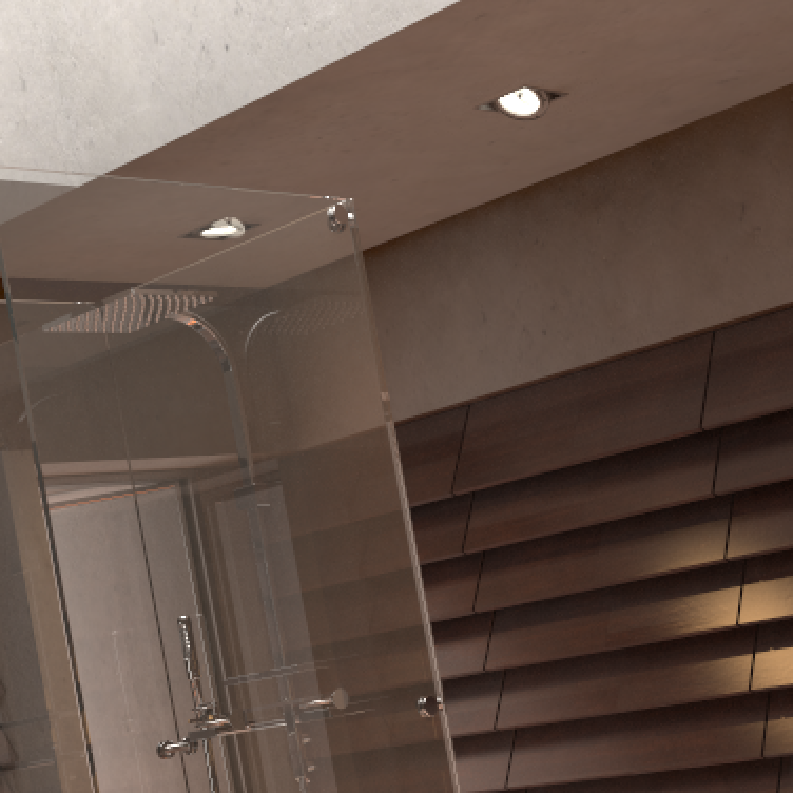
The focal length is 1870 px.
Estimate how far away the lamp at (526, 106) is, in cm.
454.3
